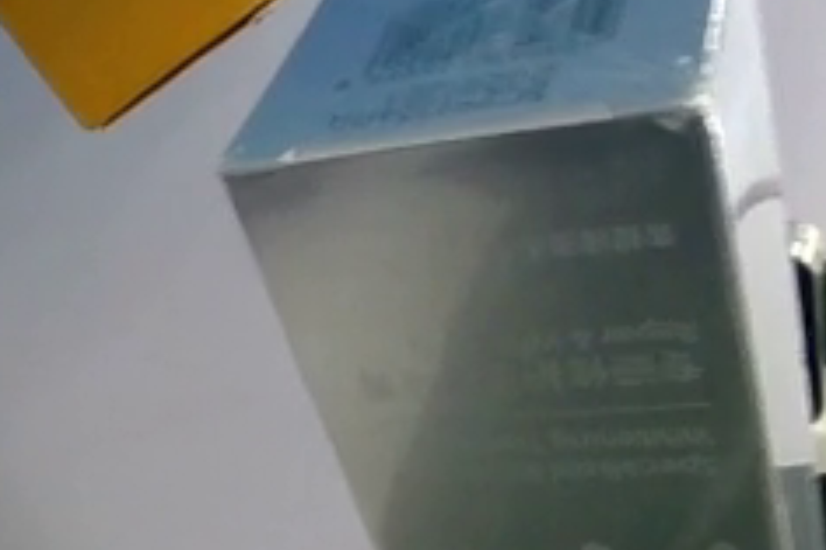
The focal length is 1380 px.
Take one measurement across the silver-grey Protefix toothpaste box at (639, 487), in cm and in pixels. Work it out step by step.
True size ≈ 4.4 cm
Edges: (372, 527), (808, 463)
Size in pixels = sqrt((808 - 372)^2 + (527 - 463)^2) = 441 px
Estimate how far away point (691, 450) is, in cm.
12.6
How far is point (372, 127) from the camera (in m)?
0.117
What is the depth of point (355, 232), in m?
0.121
